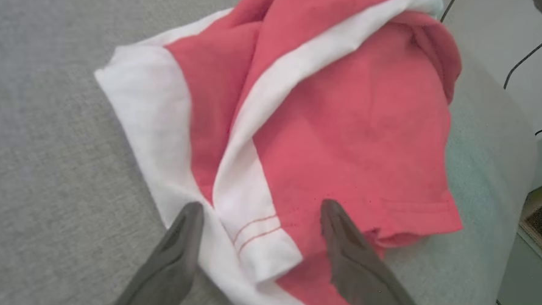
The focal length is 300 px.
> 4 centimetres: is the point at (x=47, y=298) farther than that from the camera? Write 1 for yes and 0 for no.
1
